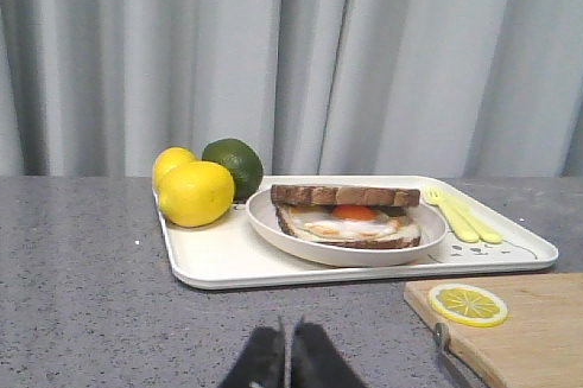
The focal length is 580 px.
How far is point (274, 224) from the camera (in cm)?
59.1
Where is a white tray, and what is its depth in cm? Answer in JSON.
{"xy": [222, 254], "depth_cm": 52.8}
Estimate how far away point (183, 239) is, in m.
0.55
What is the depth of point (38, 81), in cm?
68.7
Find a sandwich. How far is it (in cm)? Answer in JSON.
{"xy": [347, 217], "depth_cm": 55.3}
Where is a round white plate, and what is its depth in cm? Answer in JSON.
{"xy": [259, 207], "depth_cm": 60.4}
